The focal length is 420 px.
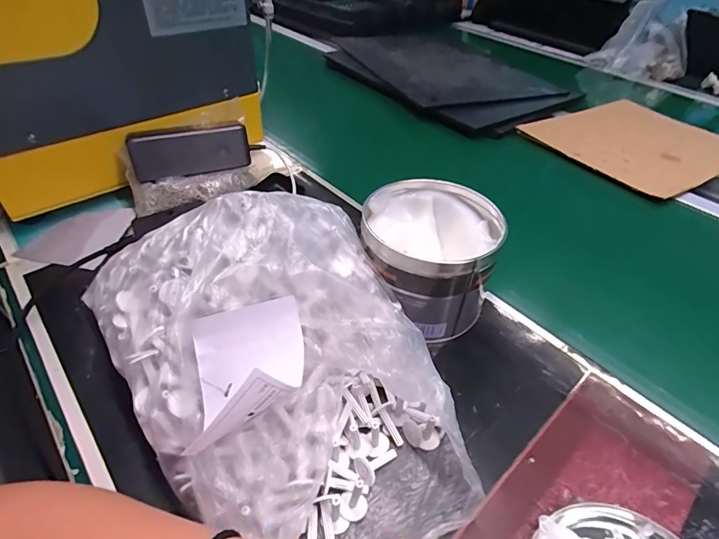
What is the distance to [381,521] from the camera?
11.25 inches

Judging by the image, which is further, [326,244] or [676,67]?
[676,67]

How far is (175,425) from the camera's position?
0.283 meters

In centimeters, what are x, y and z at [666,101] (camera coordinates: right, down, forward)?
(87.3, -47.9, 120.3)

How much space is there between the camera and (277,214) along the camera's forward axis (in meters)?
0.338

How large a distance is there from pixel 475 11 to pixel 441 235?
1.351m

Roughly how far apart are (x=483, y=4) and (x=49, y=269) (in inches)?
59.25

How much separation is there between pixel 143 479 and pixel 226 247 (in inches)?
7.02

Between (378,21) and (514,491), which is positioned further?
(378,21)

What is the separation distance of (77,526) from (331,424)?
15.4 cm

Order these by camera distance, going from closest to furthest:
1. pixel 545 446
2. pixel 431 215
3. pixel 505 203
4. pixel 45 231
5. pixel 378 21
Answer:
pixel 545 446
pixel 431 215
pixel 45 231
pixel 505 203
pixel 378 21

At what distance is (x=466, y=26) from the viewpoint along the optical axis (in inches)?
57.71

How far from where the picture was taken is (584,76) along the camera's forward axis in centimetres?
117.0

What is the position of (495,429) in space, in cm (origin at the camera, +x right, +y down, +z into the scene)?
(10.9, 12.9, 34.0)

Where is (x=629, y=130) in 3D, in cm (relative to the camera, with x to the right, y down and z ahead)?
(52.0, -26.7, 81.3)

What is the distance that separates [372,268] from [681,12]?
1.271 m

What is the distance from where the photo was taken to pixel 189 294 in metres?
0.295

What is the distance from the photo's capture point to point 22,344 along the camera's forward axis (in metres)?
0.379

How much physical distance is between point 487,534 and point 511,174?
664 millimetres

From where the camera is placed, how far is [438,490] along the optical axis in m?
0.300

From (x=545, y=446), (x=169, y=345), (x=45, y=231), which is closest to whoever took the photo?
(x=169, y=345)

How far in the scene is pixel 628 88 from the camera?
1132mm

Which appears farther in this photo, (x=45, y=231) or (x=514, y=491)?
(x=45, y=231)
